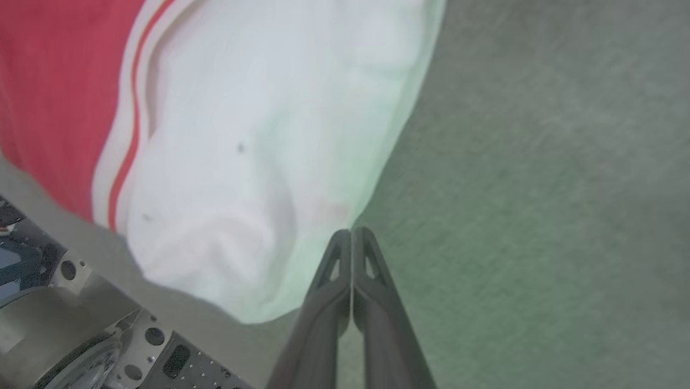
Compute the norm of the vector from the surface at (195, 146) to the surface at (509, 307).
5.6 in.

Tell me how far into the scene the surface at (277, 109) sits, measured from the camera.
4.1 in.

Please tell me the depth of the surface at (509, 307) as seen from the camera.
5.5 in.

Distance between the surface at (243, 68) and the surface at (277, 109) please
0.7 in.

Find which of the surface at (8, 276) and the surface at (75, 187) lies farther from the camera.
The surface at (8, 276).

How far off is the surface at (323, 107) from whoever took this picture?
4.2 in.

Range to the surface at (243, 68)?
4.1 in.

